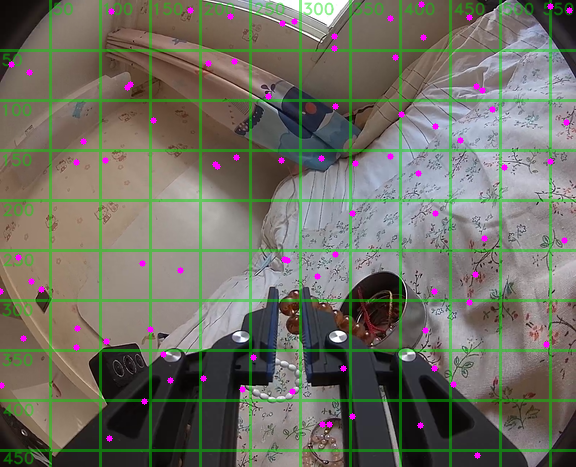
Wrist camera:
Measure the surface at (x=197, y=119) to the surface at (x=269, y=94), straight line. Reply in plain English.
Roughly 66.4cm.

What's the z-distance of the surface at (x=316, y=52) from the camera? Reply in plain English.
72.5cm.

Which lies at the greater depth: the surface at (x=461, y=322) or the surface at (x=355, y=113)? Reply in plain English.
The surface at (x=355, y=113) sits farther back.

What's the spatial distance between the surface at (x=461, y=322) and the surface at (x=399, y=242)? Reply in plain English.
Looks like 16.8cm.

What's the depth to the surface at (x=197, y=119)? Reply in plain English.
120.5cm, roughly.

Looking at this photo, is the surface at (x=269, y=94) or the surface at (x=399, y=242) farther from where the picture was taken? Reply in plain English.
Farther: the surface at (x=269, y=94)

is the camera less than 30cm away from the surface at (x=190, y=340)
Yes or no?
no

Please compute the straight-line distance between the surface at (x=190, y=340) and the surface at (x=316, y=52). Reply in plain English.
Close to 123.4cm.

